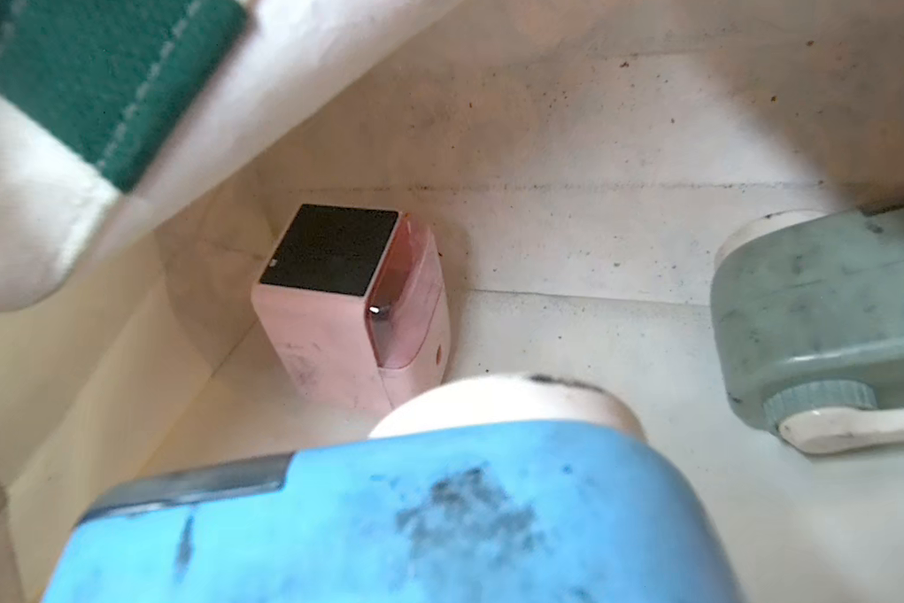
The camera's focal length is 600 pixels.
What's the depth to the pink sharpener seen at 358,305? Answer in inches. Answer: roughly 8.7 in
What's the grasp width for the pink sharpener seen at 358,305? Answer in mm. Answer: roughly 79 mm
